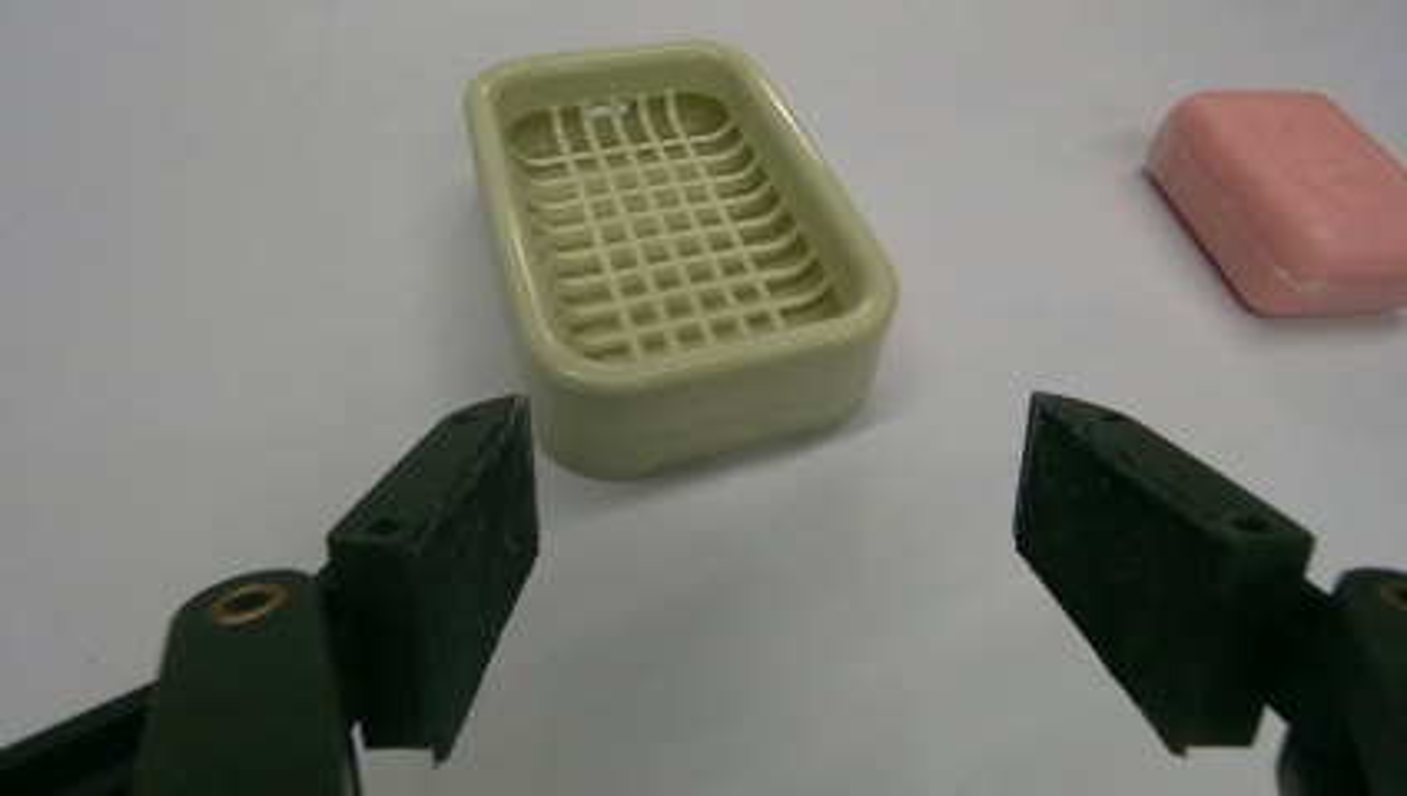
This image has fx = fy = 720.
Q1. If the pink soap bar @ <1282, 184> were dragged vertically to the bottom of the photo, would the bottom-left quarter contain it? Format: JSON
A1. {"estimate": "no"}

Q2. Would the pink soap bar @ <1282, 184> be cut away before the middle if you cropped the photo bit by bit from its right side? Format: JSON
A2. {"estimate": "yes"}

